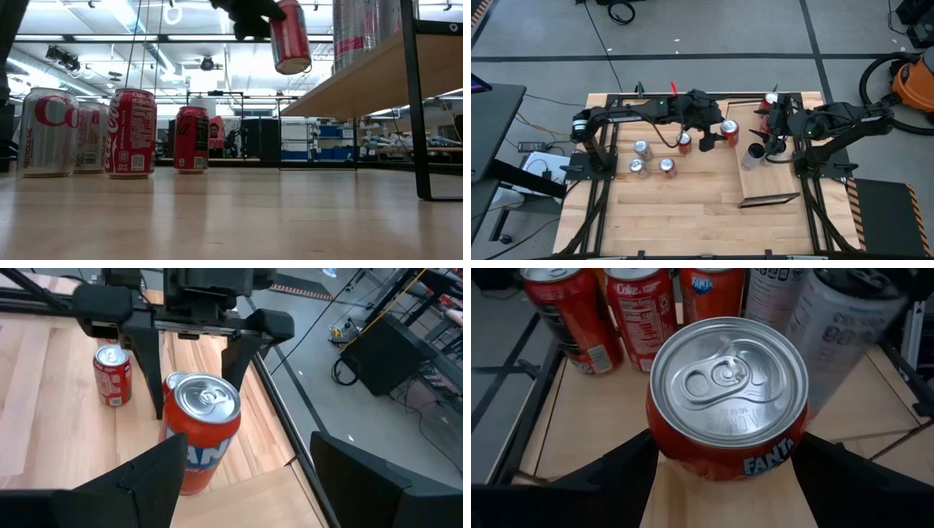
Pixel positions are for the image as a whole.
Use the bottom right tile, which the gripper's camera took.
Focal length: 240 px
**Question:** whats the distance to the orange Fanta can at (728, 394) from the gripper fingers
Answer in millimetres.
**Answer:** Roughly 37 millimetres.

